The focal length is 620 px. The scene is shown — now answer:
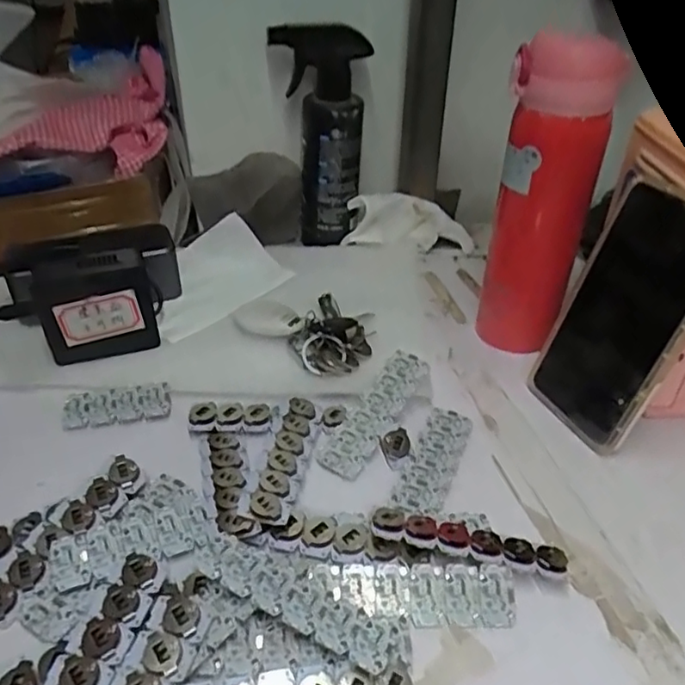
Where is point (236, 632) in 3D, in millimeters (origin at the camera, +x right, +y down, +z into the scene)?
(-53, 144, 304)

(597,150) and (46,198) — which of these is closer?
(597,150)

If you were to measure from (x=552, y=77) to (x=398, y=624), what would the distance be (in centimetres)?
34.0

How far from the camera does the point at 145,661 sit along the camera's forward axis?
28.8cm

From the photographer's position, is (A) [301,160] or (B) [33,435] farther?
(A) [301,160]

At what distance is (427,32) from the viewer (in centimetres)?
52.8

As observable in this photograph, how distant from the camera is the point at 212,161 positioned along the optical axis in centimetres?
70.4

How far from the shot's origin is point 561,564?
338 mm

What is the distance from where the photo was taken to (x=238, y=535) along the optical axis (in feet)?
1.112

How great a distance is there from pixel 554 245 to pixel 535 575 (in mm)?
243

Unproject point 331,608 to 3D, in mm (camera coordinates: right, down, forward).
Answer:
(-5, 134, 310)

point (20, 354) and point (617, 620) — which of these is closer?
point (617, 620)

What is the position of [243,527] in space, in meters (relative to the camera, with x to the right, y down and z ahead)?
(-0.055, 0.103, 0.342)

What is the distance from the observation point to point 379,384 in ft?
1.435

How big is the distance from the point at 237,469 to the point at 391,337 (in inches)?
7.11

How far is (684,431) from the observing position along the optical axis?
43.8 centimetres

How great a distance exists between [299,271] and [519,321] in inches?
8.08

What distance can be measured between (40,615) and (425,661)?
0.196m

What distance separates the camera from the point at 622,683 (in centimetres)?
29.9

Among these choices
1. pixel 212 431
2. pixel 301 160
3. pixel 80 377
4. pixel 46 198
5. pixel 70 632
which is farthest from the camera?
pixel 301 160

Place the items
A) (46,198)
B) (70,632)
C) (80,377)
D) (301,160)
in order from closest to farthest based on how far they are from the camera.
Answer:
(70,632), (80,377), (46,198), (301,160)

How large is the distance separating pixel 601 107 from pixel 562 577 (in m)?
0.294

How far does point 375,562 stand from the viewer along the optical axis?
1.093 ft
